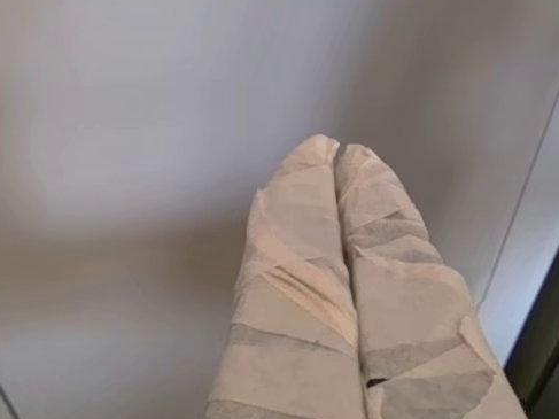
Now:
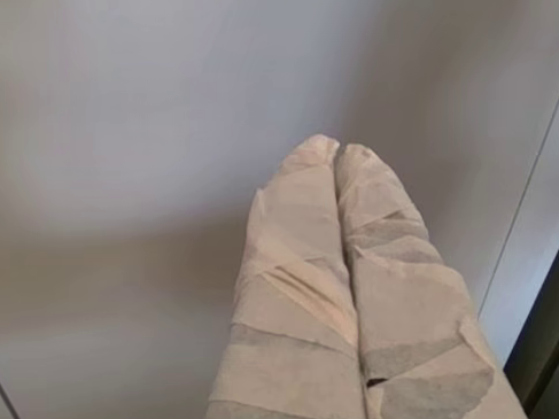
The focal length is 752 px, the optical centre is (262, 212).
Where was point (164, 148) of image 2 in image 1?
[164, 149]
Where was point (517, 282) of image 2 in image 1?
[515, 284]
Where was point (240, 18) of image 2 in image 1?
[239, 20]
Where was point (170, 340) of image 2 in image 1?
[170, 341]
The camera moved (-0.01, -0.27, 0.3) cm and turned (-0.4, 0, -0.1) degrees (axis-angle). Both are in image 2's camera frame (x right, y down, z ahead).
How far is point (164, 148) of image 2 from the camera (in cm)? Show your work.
Match in image 1: (164, 149)
Lens distortion: small
Corrected for the turn = (164, 149) rotated by (0.4, 0, 0.1) degrees = (164, 144)
Disparity in y = 144 − 148 = -4 px, too small to triangulate
Depth by eye ≈ 47.8 cm
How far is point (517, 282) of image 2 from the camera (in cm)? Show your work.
Match in image 1: (515, 284)
Lens distortion: small
Corrected for the turn = (515, 284) rotated by (0.4, 0, 0.1) degrees = (515, 279)
Disparity in y = 279 − 282 = -3 px, too small to triangulate
Depth by eye ≈ 75.6 cm
